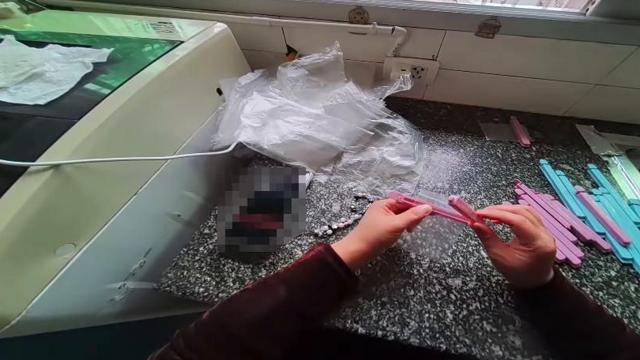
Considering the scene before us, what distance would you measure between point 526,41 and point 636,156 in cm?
37.7

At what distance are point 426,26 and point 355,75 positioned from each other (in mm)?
184

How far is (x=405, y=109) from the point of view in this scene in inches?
21.75

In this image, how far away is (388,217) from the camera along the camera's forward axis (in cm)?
28.2

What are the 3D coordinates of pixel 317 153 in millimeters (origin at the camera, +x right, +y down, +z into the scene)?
(-2, -64, 438)

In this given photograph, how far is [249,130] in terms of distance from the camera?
39.5cm

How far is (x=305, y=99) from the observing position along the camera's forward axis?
0.445 meters

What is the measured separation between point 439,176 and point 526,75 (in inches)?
13.52

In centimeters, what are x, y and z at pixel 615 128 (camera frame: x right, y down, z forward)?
(66.6, -15.0, 44.9)

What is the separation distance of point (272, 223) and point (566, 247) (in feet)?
1.347

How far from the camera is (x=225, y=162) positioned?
0.455 m

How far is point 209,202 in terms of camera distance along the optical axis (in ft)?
1.544

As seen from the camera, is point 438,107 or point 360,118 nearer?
point 360,118

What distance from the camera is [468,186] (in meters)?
0.400

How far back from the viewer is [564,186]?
0.365 meters

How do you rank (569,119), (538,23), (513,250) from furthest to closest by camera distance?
1. (569,119)
2. (538,23)
3. (513,250)

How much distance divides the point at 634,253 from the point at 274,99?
619mm

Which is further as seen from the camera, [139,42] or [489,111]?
[489,111]

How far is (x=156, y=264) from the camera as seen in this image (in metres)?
0.428

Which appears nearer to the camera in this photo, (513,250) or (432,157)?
(513,250)

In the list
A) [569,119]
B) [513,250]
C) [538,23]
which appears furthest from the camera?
[569,119]

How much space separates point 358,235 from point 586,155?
0.520m

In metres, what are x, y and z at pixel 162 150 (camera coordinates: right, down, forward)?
(-0.214, -0.058, 0.381)
